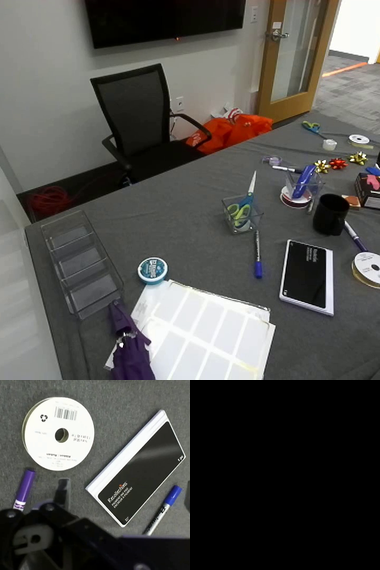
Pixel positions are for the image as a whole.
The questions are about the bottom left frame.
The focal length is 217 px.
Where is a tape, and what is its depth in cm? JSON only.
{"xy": [59, 451], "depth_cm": 30.6}
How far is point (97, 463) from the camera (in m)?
0.368
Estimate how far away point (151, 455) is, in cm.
40.2
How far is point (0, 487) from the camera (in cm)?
30.1
